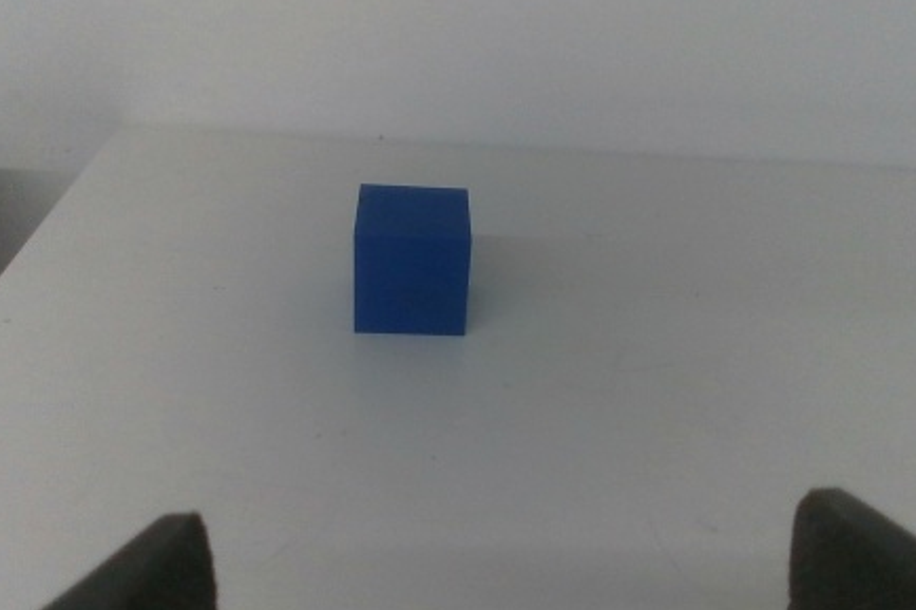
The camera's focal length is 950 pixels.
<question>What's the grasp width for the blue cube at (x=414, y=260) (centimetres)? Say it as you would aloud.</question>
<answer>Five centimetres.</answer>
